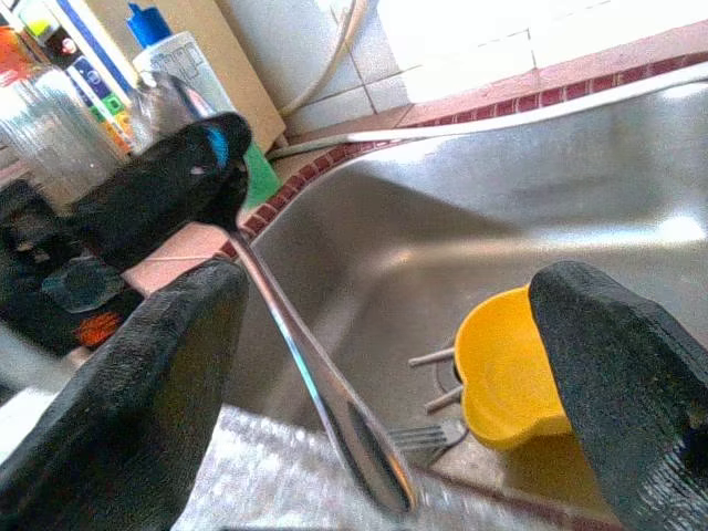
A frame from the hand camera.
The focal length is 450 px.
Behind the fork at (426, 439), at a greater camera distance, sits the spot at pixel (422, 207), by 13 cm.
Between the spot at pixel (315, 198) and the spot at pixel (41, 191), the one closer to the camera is the spot at pixel (41, 191).
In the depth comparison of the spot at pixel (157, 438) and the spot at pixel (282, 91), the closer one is the spot at pixel (157, 438).
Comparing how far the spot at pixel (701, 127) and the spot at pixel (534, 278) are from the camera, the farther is the spot at pixel (701, 127).
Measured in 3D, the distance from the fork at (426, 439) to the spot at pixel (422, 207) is 24 cm.
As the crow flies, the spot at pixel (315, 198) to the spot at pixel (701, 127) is 33 cm.
